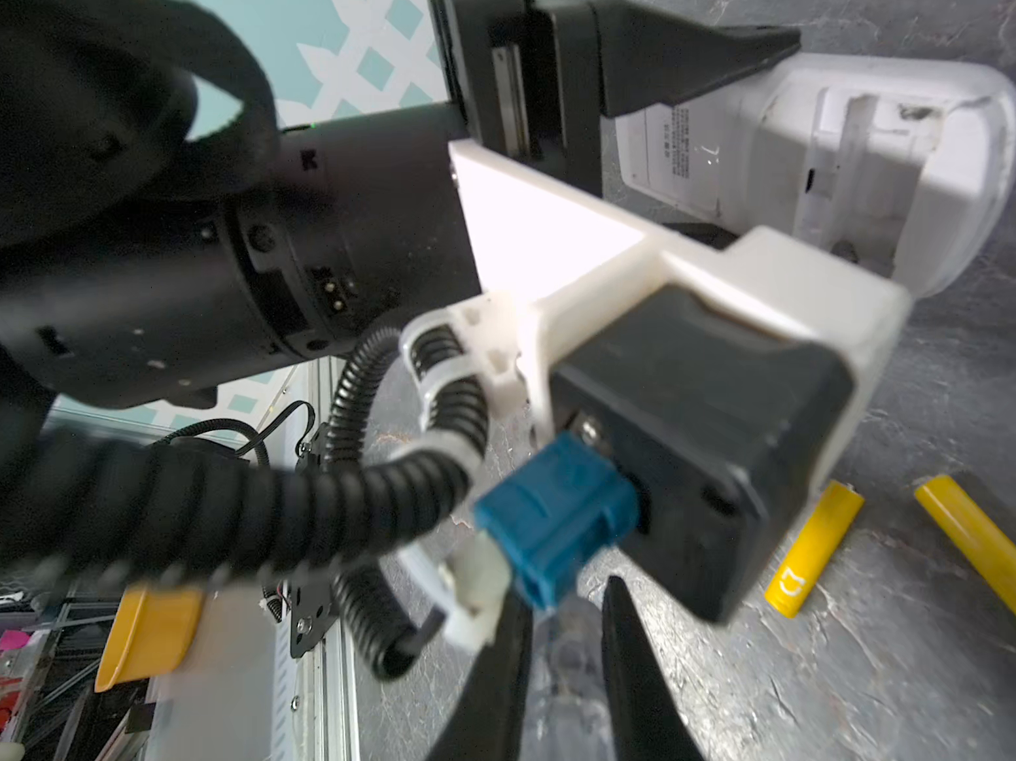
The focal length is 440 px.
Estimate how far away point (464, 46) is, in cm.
8.5
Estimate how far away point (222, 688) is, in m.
0.45
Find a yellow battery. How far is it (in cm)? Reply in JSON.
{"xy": [815, 546], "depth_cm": 13.8}
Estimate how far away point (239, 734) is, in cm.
39.0
